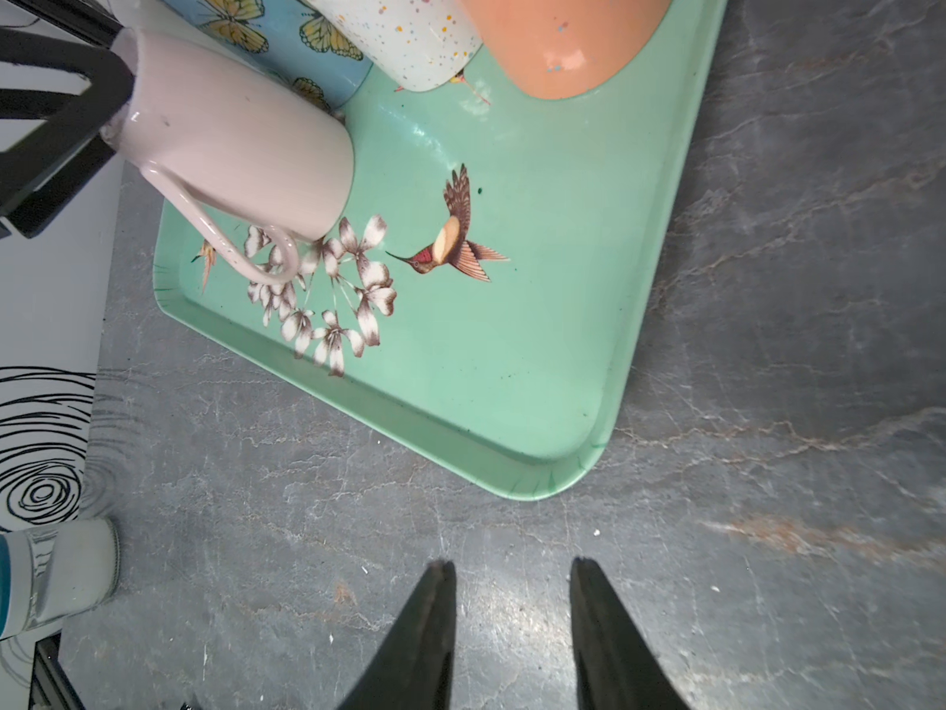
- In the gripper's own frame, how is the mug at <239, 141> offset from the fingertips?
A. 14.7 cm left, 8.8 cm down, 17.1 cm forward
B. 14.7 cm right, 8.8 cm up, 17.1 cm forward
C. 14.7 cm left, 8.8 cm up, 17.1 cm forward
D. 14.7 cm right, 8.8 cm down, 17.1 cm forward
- C. 14.7 cm left, 8.8 cm up, 17.1 cm forward
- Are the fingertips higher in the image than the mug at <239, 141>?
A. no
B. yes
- A. no
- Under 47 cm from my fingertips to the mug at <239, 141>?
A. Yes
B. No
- A. Yes
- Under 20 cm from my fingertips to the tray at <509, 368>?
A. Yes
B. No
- A. Yes
